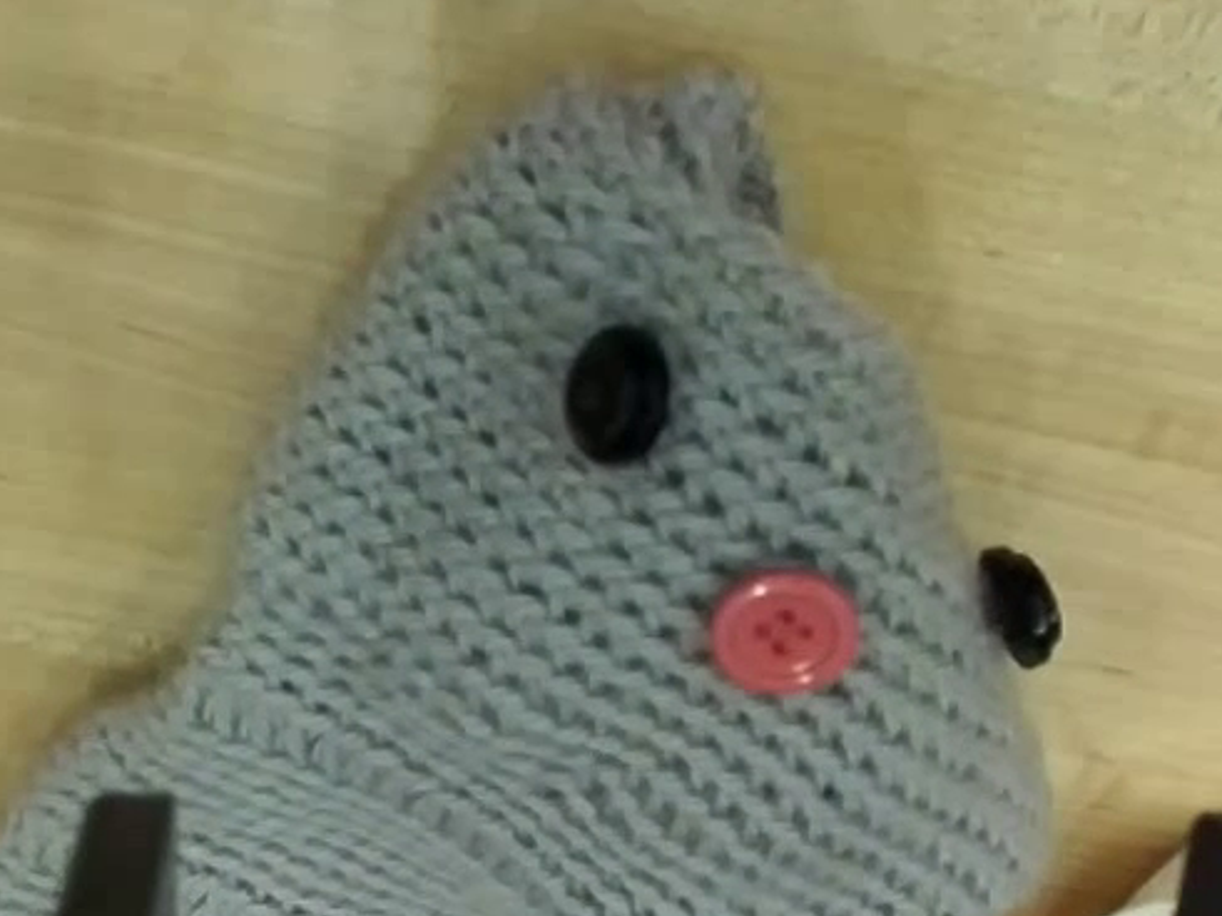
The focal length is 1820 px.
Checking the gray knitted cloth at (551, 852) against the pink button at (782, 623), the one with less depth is the pink button.
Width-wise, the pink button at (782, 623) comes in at 1.9 centimeters.
